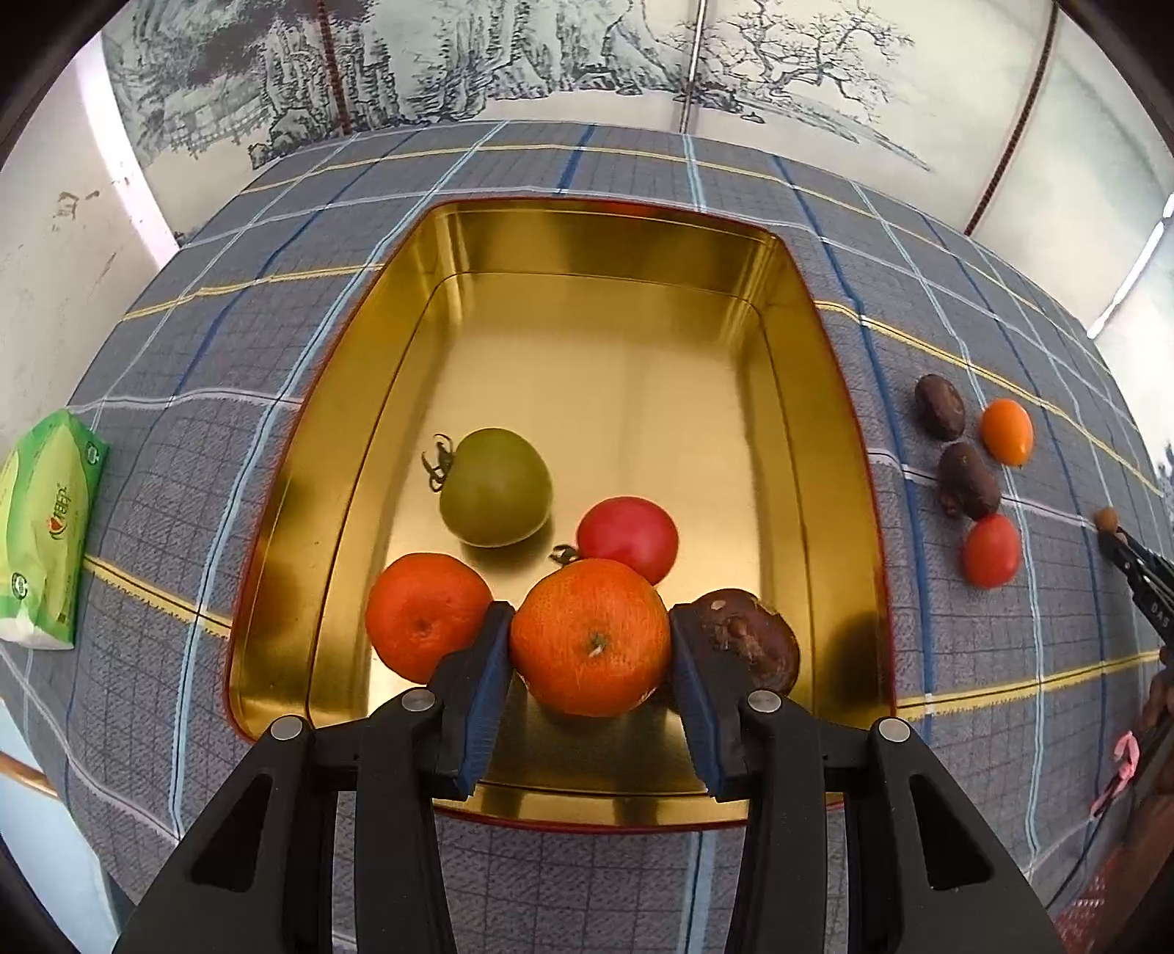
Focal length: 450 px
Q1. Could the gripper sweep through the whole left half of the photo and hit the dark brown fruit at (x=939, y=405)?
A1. no

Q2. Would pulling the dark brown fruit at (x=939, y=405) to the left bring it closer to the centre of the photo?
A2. yes

